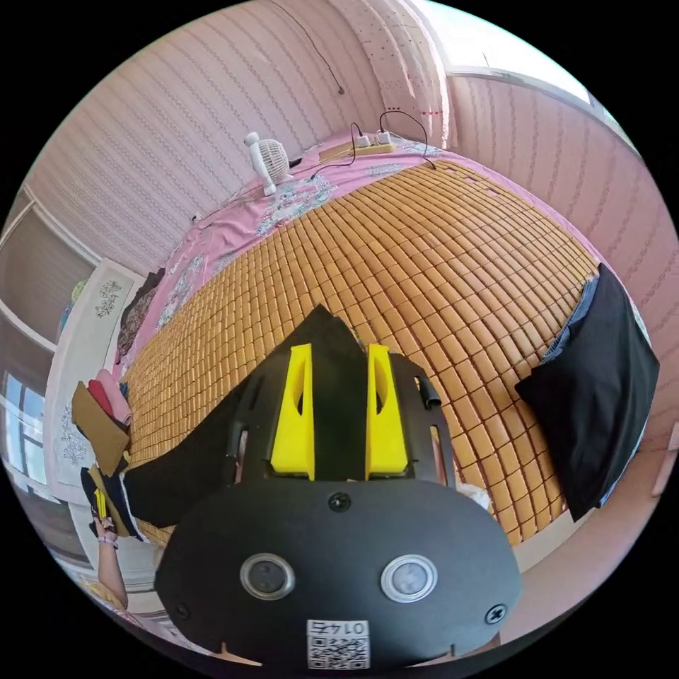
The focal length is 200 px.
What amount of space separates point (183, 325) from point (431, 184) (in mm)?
864

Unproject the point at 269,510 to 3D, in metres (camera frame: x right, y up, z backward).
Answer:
(-0.019, -0.044, -0.041)

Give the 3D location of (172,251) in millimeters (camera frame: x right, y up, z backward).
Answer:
(-1341, 758, -1143)

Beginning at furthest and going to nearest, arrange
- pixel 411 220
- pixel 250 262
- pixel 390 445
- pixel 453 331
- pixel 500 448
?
pixel 250 262
pixel 411 220
pixel 453 331
pixel 500 448
pixel 390 445

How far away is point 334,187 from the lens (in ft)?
1.768

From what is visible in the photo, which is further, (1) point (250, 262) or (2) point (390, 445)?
(1) point (250, 262)

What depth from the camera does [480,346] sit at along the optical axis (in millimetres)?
230

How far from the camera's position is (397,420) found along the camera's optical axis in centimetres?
7.2

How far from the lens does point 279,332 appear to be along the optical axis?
0.363 m

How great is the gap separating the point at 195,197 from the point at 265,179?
95.4cm

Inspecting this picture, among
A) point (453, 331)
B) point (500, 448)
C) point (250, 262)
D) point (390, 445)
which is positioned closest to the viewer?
point (390, 445)

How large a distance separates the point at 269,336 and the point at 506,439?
16.15 inches

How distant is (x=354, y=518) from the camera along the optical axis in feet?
0.131

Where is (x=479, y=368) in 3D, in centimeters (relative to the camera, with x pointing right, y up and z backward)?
(18.1, -2.9, -22.1)

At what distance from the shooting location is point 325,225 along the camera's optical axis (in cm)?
45.5

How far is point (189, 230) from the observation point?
1188 millimetres

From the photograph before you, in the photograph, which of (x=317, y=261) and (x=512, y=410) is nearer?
(x=512, y=410)

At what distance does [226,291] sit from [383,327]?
456 millimetres

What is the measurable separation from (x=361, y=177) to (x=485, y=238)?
1.567 feet

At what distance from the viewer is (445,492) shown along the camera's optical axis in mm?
43

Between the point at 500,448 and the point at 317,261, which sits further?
the point at 317,261

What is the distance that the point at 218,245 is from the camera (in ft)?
2.262

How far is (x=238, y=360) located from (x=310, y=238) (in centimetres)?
33.3
